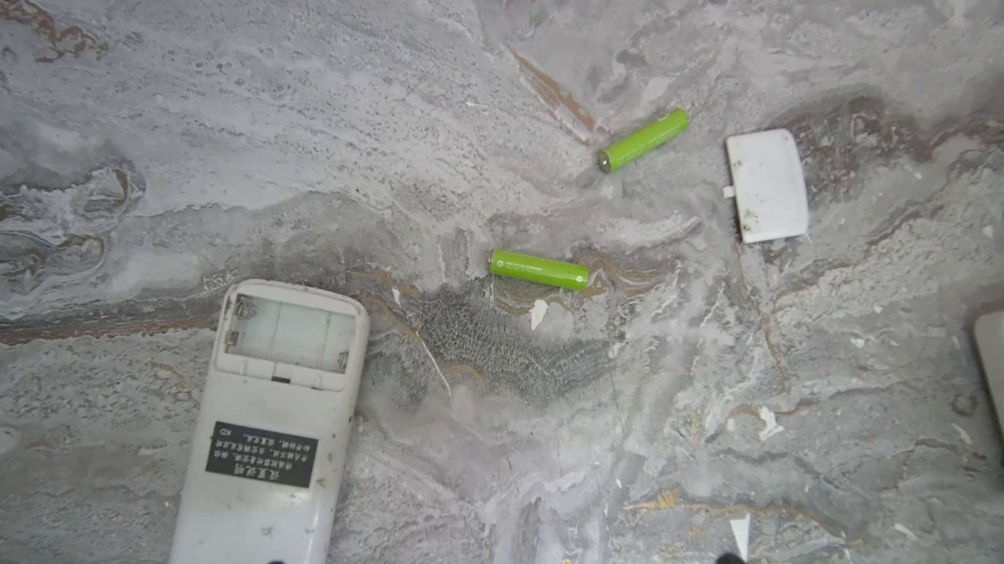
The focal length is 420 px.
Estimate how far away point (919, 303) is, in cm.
21.0
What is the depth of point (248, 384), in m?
0.158
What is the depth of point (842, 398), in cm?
20.2
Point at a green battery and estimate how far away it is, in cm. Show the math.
Location: (653, 135)
Edges: (598, 166), (687, 116)
Apparent span = sqrt((687 - 598)^2 + (166 - 116)^2) = 102 px
True span: about 4.6 cm
Distance from the camera = focal length * true span / apparent span = 420 * 4.6 / 102 = 18.9 cm
